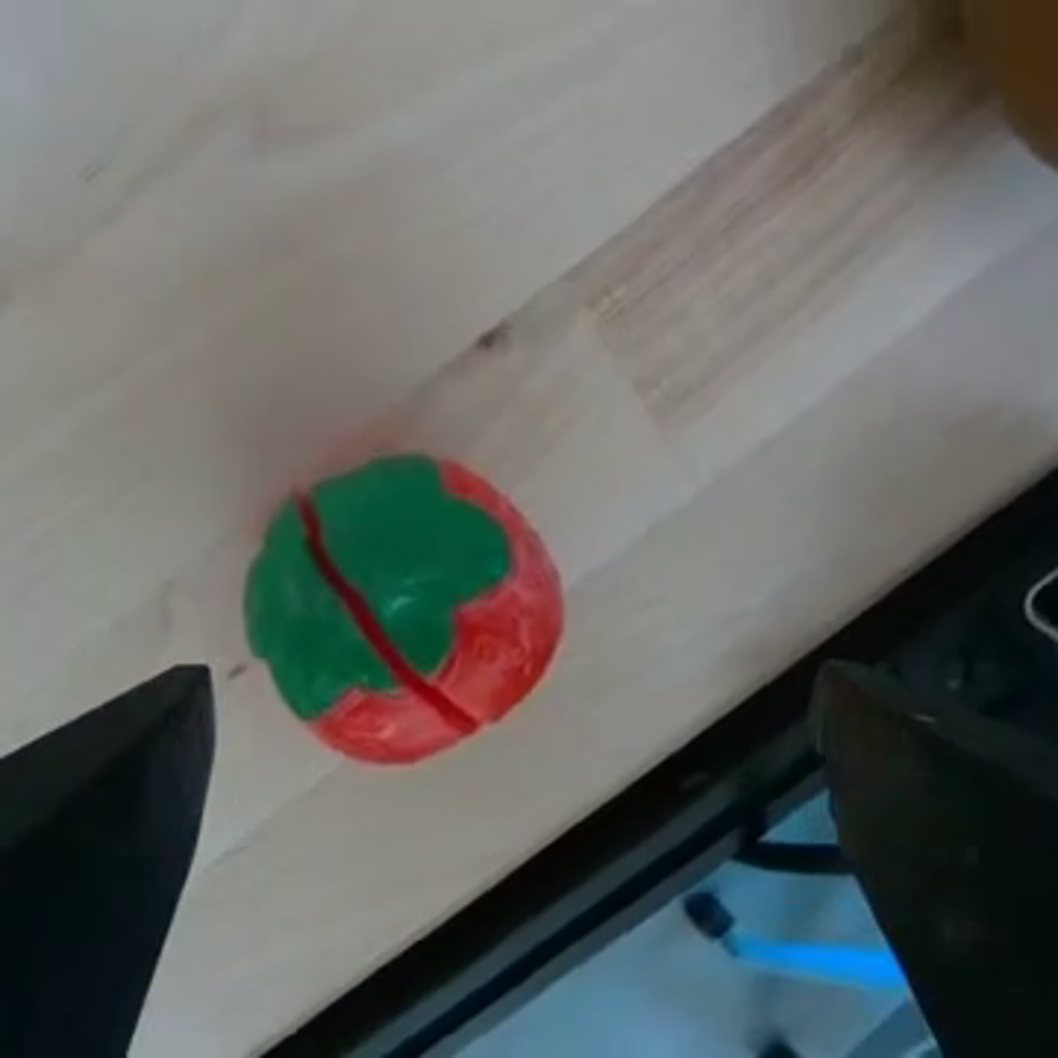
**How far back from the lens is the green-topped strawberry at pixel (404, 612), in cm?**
11.7 centimeters

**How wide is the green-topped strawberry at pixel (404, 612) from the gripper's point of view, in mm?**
39 millimeters

